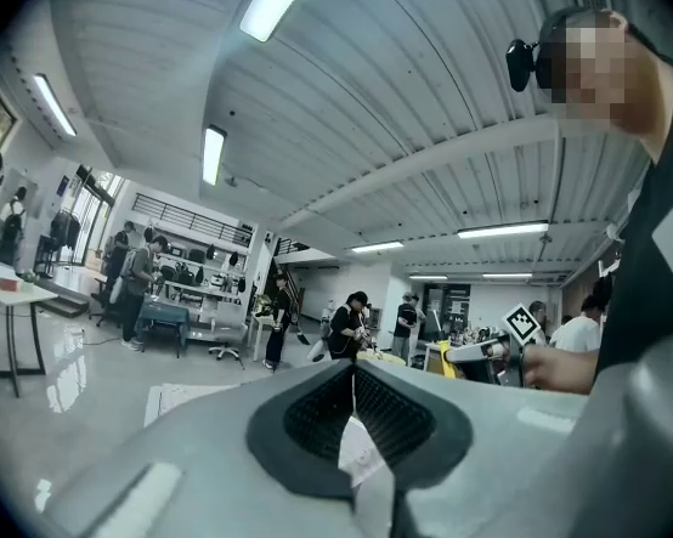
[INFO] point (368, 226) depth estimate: 3557 millimeters
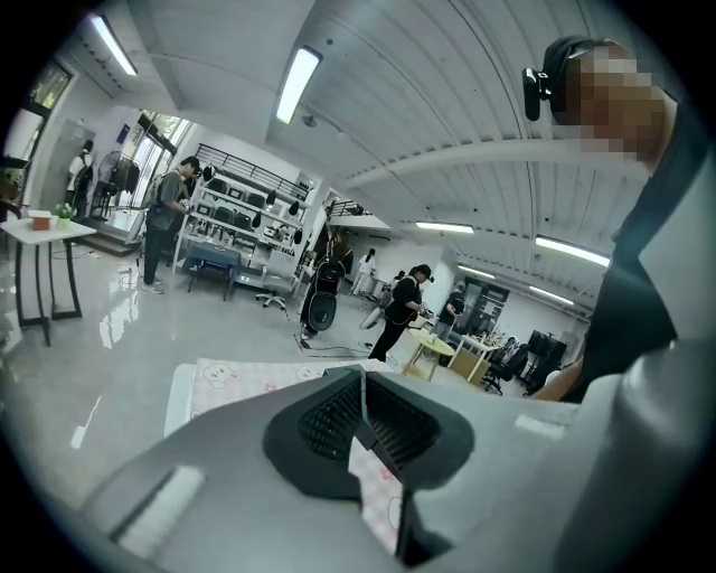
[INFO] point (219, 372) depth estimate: 337 millimeters
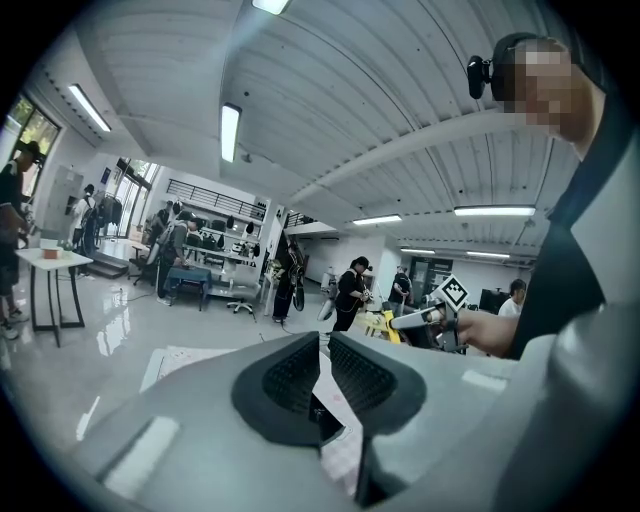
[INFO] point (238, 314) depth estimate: 2484 millimeters
